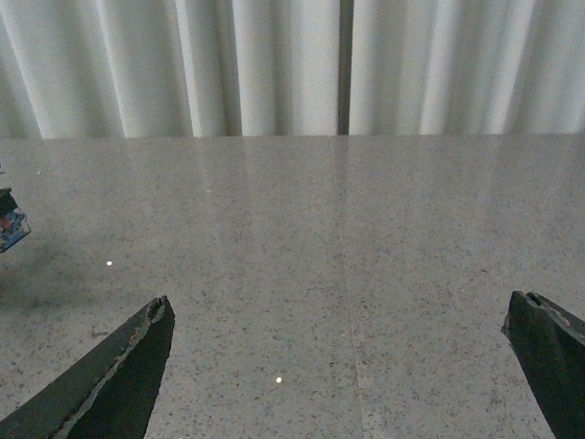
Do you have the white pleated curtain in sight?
yes
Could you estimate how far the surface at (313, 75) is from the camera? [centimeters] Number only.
65.0
